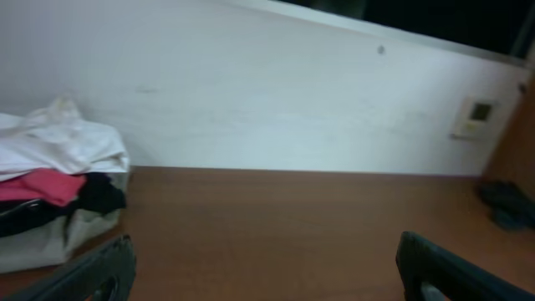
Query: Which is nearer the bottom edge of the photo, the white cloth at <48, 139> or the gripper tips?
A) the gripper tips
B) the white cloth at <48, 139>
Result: A)
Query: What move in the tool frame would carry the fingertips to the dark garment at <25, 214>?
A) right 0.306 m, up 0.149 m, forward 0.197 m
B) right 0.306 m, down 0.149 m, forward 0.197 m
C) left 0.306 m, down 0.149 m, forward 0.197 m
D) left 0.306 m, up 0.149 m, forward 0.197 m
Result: C)
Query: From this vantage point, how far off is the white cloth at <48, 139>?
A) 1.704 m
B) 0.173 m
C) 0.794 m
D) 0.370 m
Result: D)
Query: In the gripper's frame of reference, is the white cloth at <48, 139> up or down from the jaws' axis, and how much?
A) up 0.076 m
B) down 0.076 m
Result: B)
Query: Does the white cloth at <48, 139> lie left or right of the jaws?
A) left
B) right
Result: A)
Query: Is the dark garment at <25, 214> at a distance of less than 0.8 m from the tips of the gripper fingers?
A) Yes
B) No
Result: A)
